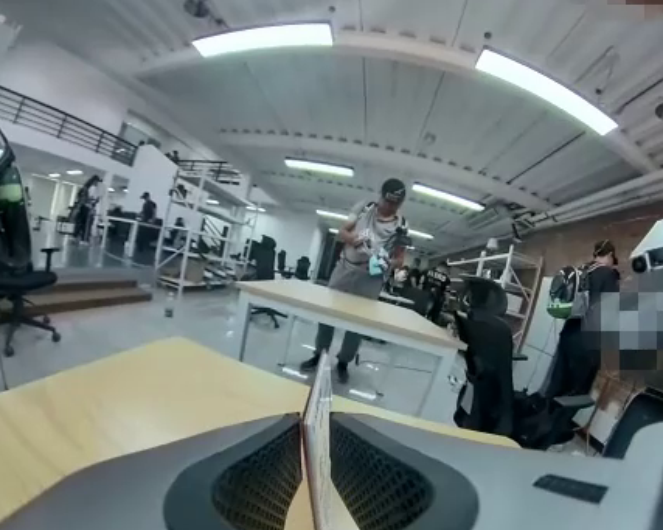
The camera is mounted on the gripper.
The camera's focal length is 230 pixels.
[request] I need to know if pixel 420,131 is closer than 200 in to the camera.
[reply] yes
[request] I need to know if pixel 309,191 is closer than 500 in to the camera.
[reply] yes
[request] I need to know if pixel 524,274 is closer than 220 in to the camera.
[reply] yes
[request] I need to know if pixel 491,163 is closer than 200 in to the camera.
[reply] yes
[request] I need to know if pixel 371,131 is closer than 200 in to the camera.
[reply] yes
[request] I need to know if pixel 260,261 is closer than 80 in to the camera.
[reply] no
